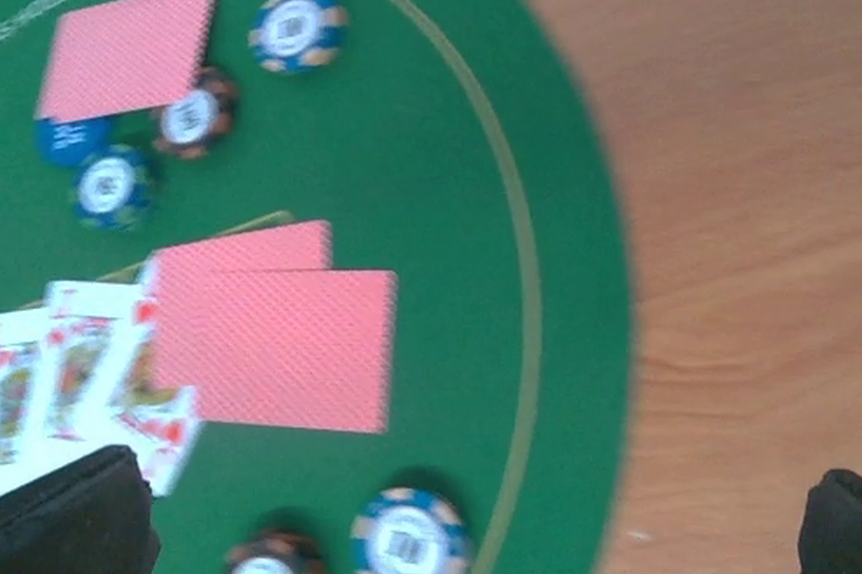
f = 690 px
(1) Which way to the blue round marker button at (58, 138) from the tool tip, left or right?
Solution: Confirmed: left.
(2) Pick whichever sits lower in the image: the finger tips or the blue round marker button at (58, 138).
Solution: The finger tips are lower in the image.
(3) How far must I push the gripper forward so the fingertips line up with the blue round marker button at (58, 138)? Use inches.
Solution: About 10.1 in, forward only.
